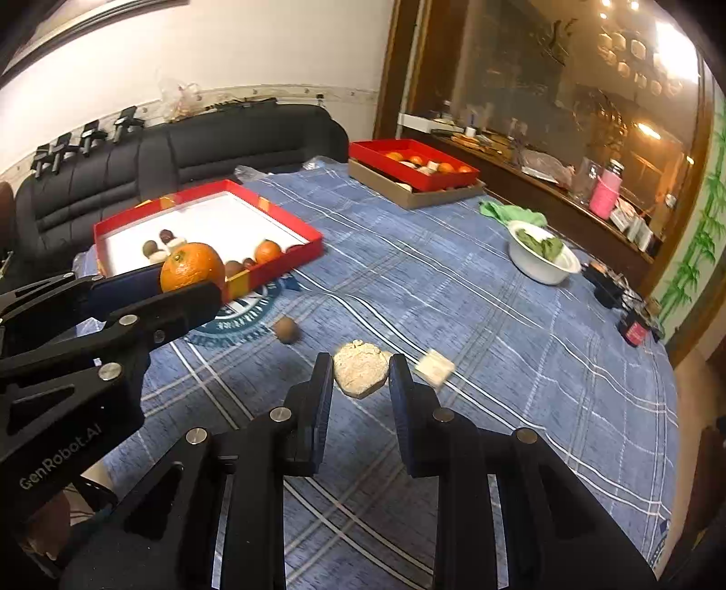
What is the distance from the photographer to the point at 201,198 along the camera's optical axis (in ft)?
1.361

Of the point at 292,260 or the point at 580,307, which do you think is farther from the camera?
the point at 580,307

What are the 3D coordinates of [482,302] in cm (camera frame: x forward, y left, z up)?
(32.9, -15.6, -0.8)

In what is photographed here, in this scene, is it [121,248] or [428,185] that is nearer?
[121,248]

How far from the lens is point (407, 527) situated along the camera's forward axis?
0.448 ft

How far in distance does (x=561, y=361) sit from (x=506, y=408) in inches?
4.78

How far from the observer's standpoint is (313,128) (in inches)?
47.87

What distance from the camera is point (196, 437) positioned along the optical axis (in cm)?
6.2

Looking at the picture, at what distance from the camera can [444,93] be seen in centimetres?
108.9

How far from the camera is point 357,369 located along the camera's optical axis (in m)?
0.114

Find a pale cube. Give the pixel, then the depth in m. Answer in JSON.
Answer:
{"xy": [436, 366], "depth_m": 0.222}

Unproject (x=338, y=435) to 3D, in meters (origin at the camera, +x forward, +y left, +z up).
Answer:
(0.187, 0.015, -0.103)

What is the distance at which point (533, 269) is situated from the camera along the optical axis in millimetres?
377

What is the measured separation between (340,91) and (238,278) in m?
1.598

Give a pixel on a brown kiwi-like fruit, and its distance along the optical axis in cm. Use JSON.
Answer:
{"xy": [286, 329], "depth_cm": 23.6}

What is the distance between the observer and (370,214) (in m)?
0.461

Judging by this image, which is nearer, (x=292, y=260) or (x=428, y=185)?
(x=292, y=260)

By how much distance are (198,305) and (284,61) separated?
1609 mm

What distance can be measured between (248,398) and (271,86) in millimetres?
1556
